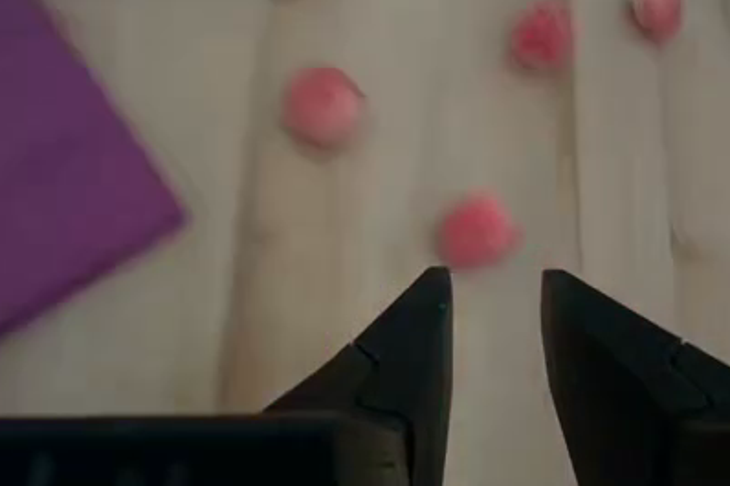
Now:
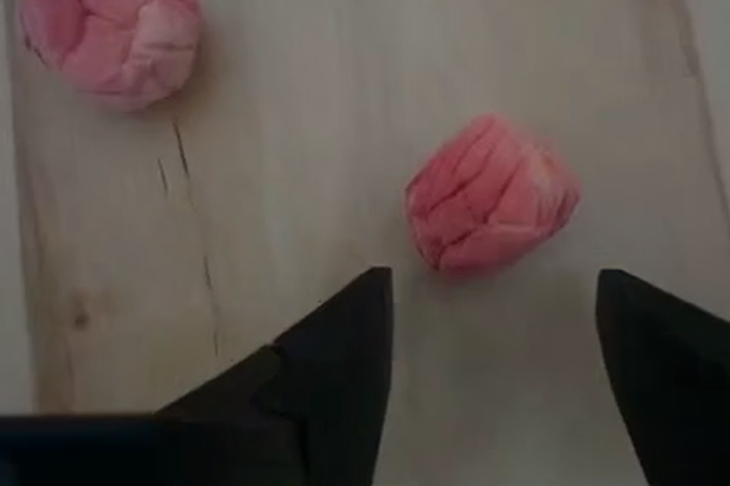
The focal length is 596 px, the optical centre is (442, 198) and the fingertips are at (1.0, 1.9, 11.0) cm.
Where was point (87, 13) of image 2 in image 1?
[323, 93]
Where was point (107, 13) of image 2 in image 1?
[335, 96]
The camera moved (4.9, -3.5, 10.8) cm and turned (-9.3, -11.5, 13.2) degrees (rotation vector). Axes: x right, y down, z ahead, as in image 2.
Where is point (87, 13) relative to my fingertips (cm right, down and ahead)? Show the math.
Match in image 1: (323, 93)
Lens distortion: small
With the camera's turn undone = (323, 93) rotated by (9.3, 11.5, -13.2) degrees = (409, 11)
Disparity in x = 409 − 87 = 322 px
Pixels from centre = 409 − 442 = -33 px
Depth = (focal length × move right − pixels from centre × move ahead) ÷ disparity = (596 × 4.9 − (-33) × 10.8) ÷ 322 = (2920.4 − (-356.4)) ÷ 322 = 3276.8 ÷ 322 = 10.2 cm
Right of the camera = (x − centre x) × depth ÷ focal length = (87 − 442) × 10.2 ÷ 596 = -6.1 cm
Down from the camera = (y − centre y) × depth ÷ focal length = (13 − 198) × 10.2 ÷ 596 = -3.2 cm
From the fingertips = (right, down, depth) − fingertips = (-6.1, -3.2, 10.2) − (1.0, 1.9, 11.0) = (-7.1, -5.1, -0.8) cm
Between the fingers? no
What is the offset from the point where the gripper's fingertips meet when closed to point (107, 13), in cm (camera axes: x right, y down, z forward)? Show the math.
Match in image 1: (335, 96)
Lens distortion: small
With the camera's turn undone = (335, 96) rotated by (9.3, 11.5, -13.2) degrees = (421, 11)
Disparity in x = 421 − 107 = 314 px
Pixels from centre = 421 − 442 = -21 px
Depth = (focal length × move right − pixels from centre × move ahead) ÷ disparity = (596 × 4.9 − (-21) × 10.8) ÷ 314 = (2920.4 − (-226.8)) ÷ 314 = 3147.2 ÷ 314 = 10.0 cm
Right of the camera = (x − centre x) × depth ÷ focal length = (107 − 442) × 10.0 ÷ 596 = -5.6 cm
Down from the camera = (y − centre y) × depth ÷ focal length = (13 − 198) × 10.0 ÷ 596 = -3.1 cm
From the fingertips = (right, down, depth) − fingertips = (-5.6, -3.1, 10.0) − (1.0, 1.9, 11.0) = (-6.6, -5.0, -1.0) cm
Between the fingers? no
